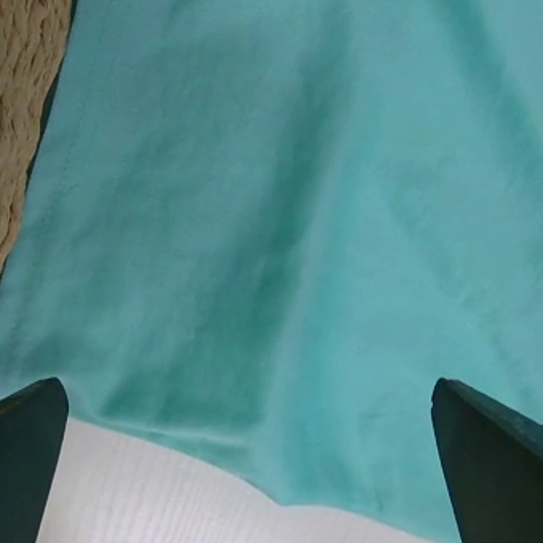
Along the direction of approach, how far does the hem near <281, 495> lie ahead of the tips? Use mm.
Answer:
34
The gripper must shift which way to line up with the hem near <281, 495>, left or right?
Answer:
right
